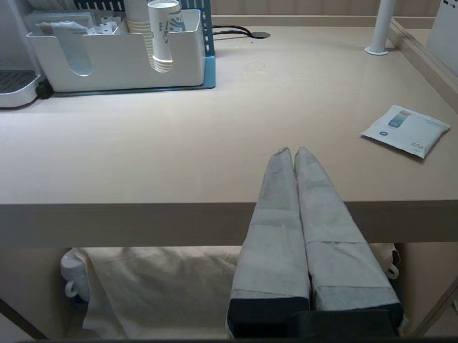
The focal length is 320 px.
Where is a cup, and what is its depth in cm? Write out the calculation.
Location: (165, 15)
Edges: (152, 31), (185, 27)
Span in the image = sqrt((185 - 152)**2 + (31 - 27)**2) = 33 px
True span ~ 5.5 cm
Depth = focal length * true span / span in the image = 320 * 5.5 / 33 = 53.3 cm
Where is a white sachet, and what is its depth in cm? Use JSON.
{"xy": [409, 130], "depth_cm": 48.9}
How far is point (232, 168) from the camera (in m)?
0.43
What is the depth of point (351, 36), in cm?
82.8
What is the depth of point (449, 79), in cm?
58.1
